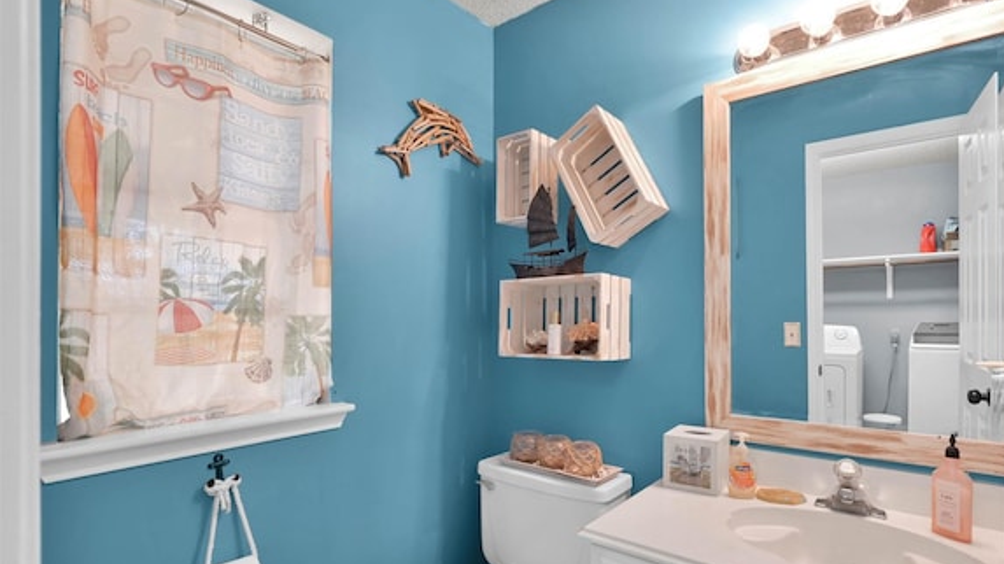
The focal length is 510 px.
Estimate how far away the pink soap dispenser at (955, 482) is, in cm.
107.5
